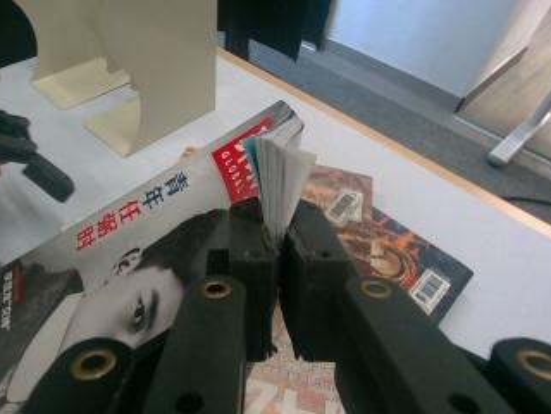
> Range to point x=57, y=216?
322 mm
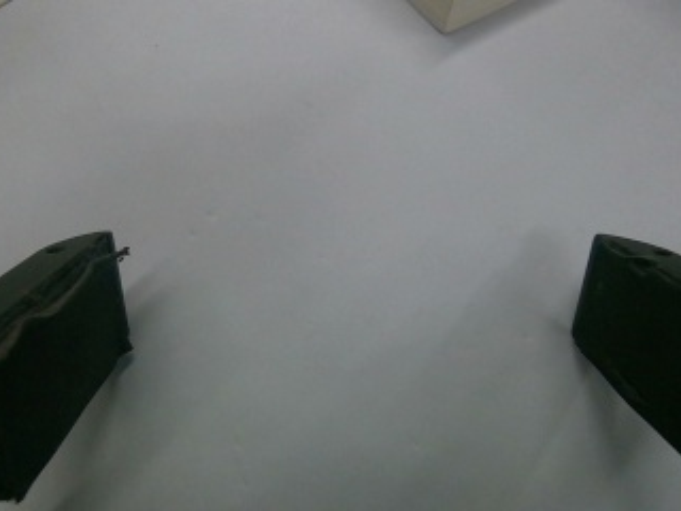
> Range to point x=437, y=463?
88 mm
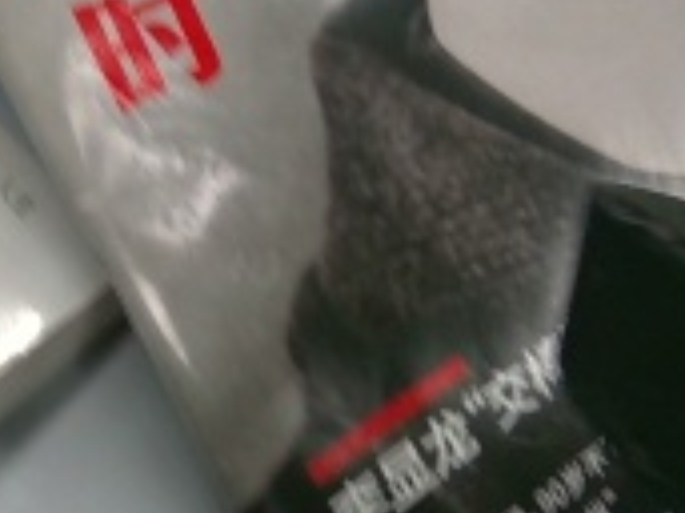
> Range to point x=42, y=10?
104 mm
